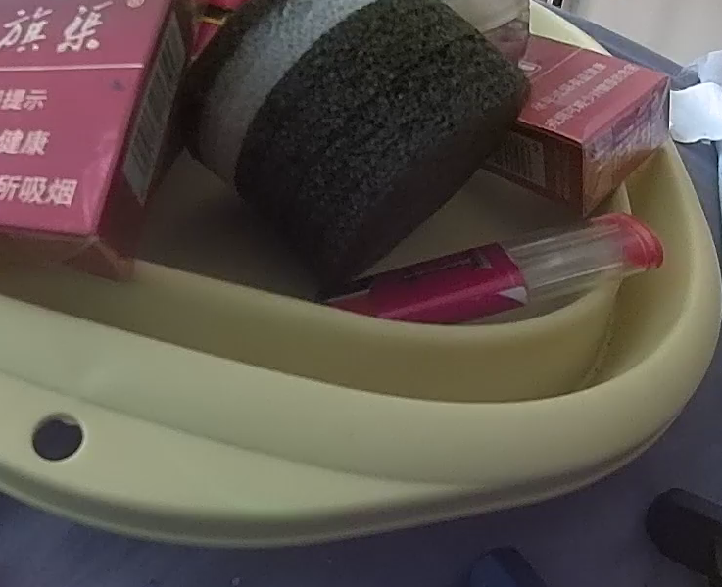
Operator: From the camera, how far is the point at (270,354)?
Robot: approx. 10.3 cm
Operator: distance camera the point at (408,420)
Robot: approx. 8.7 cm
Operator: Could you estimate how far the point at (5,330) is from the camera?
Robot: approx. 8.1 cm
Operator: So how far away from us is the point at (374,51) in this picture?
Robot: approx. 10.5 cm
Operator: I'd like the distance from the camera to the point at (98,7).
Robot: approx. 8.8 cm
